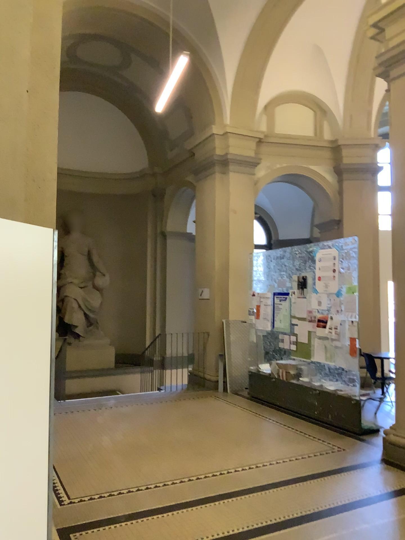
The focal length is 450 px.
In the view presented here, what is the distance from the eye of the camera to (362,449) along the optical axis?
483 cm

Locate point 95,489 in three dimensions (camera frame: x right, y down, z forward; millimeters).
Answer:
(-885, 1869, 3734)

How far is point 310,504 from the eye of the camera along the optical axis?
3.57m

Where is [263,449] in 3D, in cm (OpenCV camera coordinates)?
(67, 201, 489)

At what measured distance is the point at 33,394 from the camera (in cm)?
195

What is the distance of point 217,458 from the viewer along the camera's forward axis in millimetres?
4578

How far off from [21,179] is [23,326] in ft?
3.02

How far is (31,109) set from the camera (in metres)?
2.56

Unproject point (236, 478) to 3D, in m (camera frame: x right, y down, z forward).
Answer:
(0.31, 1.94, 4.06)

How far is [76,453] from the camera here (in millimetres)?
4551

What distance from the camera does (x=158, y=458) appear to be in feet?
14.9

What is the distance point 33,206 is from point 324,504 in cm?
312

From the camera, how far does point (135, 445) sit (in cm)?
491

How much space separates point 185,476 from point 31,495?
2410 millimetres

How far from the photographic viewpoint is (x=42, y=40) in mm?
2654
